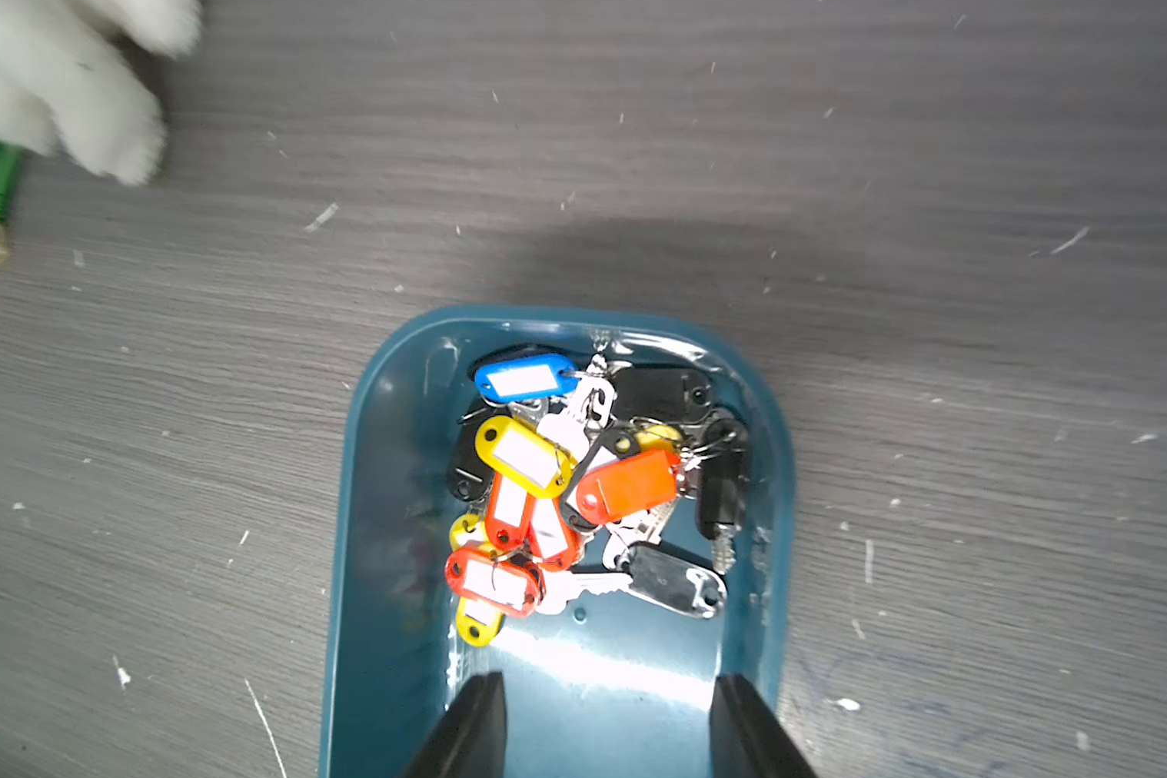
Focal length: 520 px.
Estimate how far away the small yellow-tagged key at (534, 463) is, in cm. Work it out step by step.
Physical size ≈ 4.6 cm
Opposite edges: (480, 428), (567, 485)
Size in pixels = √((567 − 480)² + (485 − 428)²) = 104 px
Depth = focal length × physical size ÷ size in pixels = 520 × 4.6 ÷ 104 = 23.0 cm
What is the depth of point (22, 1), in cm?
23.3
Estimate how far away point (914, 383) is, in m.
0.20
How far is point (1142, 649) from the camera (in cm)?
18.7
